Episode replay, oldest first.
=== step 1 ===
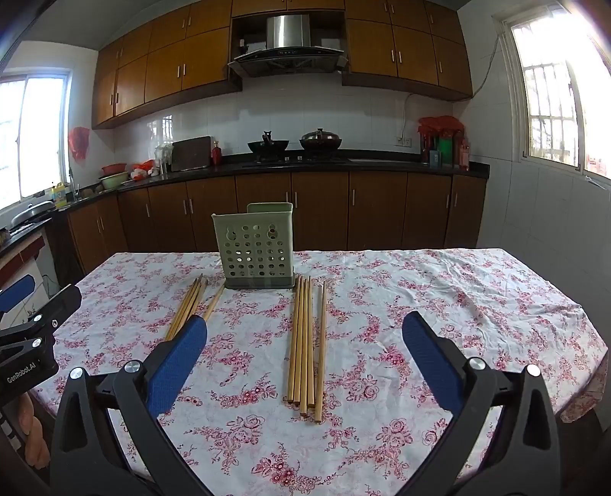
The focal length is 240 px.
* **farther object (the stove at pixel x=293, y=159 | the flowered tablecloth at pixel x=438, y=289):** The stove.
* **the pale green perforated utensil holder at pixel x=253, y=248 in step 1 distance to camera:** 0.39 metres.
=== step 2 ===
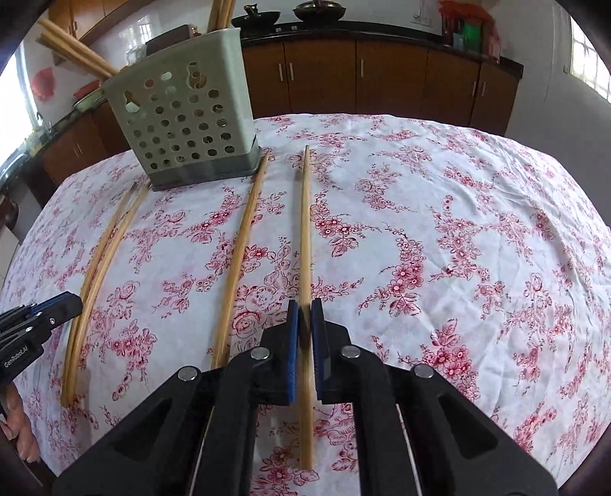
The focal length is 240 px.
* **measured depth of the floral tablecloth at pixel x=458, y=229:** 0.16 metres.
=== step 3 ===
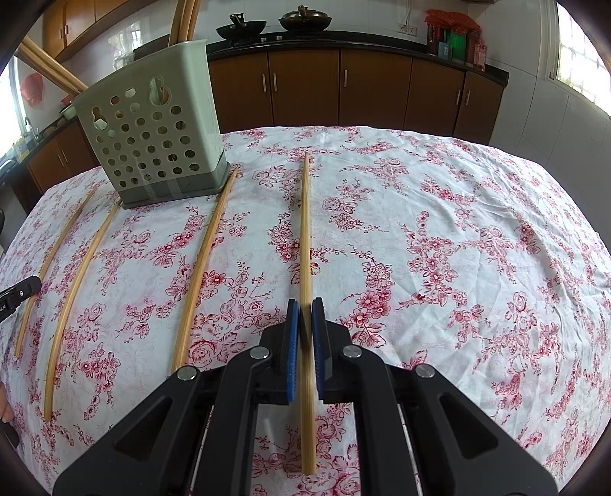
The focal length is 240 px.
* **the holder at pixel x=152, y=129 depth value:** 0.15 metres.
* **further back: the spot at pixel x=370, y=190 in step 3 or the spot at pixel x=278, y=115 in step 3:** The spot at pixel x=278, y=115 in step 3.
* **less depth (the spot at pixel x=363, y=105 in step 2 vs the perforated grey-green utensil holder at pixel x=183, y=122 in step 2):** The perforated grey-green utensil holder at pixel x=183, y=122 in step 2.
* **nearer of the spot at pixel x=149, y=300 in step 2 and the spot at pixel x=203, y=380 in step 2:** The spot at pixel x=203, y=380 in step 2.
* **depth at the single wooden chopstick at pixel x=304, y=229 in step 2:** 0.17 metres.
